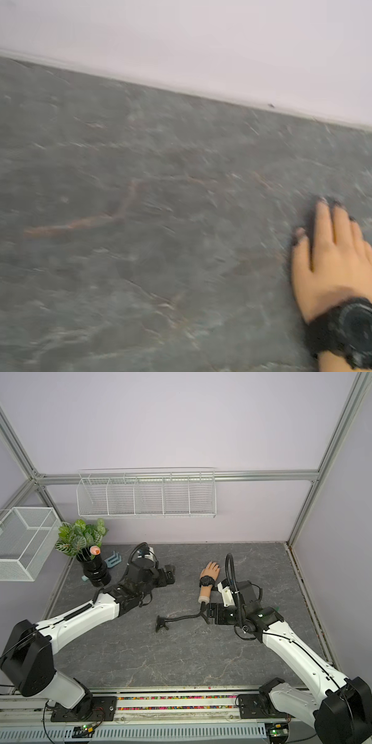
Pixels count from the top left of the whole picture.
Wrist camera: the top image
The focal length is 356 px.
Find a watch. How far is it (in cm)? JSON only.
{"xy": [358, 331], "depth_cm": 28.7}
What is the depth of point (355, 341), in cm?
28.2
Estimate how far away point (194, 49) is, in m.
0.44
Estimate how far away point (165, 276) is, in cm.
32.0
